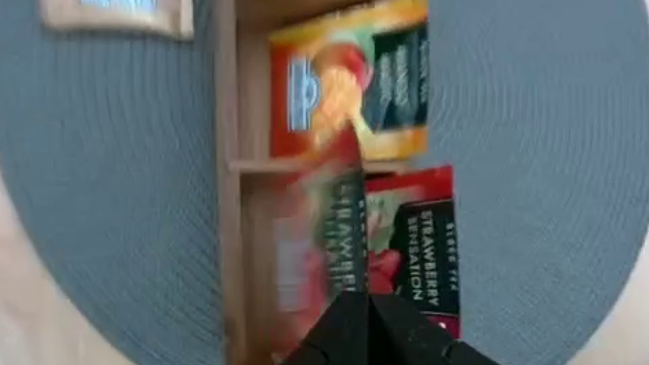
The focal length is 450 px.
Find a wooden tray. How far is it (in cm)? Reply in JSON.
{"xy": [262, 2], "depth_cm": 18.4}
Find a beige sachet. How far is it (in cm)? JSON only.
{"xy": [88, 2], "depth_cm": 19.8}
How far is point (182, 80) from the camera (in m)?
0.209
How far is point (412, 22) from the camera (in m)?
0.170
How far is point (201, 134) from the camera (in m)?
0.210
